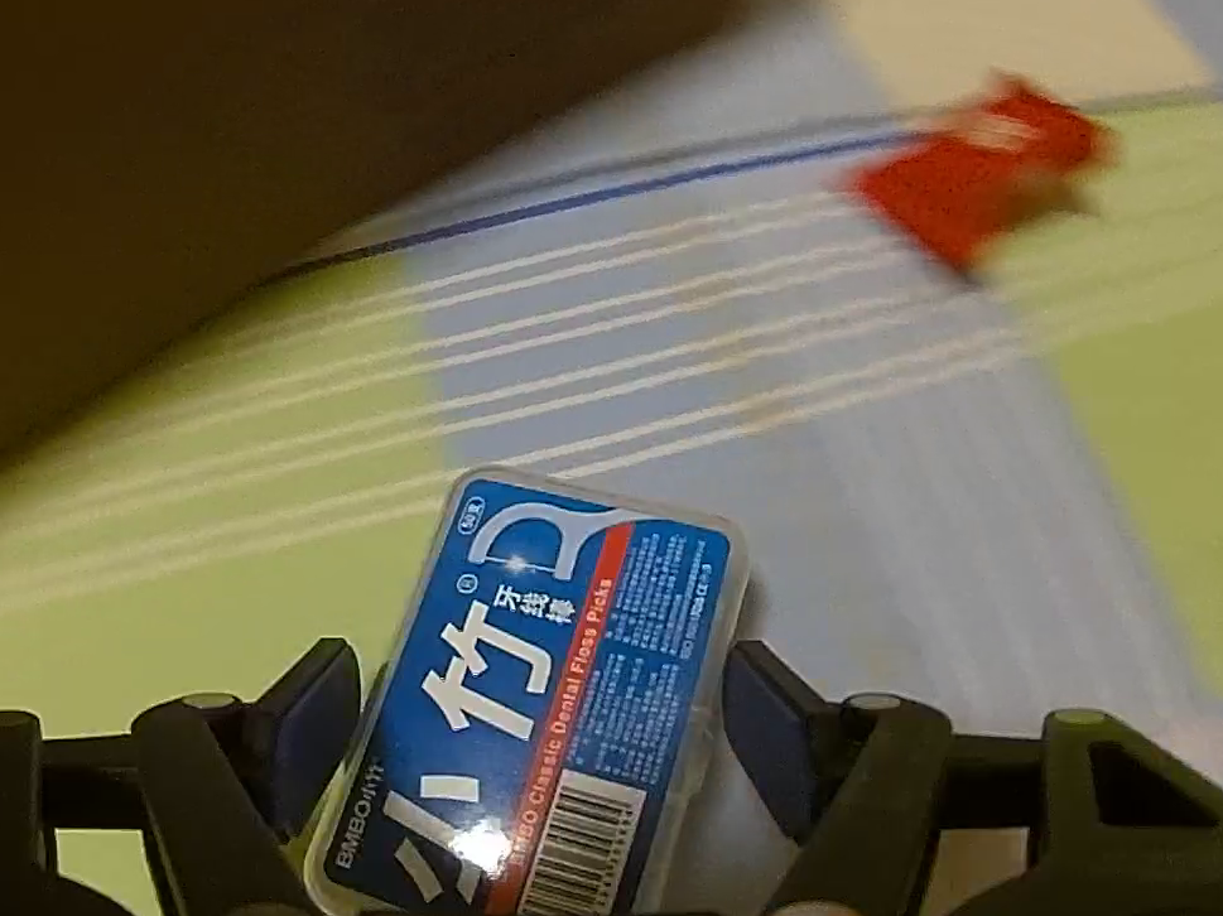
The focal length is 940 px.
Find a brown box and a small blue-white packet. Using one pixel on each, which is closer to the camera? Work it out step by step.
Brown box: pixel (14, 173), depth ≈ 15.6 cm
Small blue-white packet: pixel (526, 760), depth ≈ 13.5 cm
Comparison: 13.5 < 15.6
Answer: small blue-white packet
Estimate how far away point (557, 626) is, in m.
0.144
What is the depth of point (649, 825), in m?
0.129
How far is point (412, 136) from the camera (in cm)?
22.3
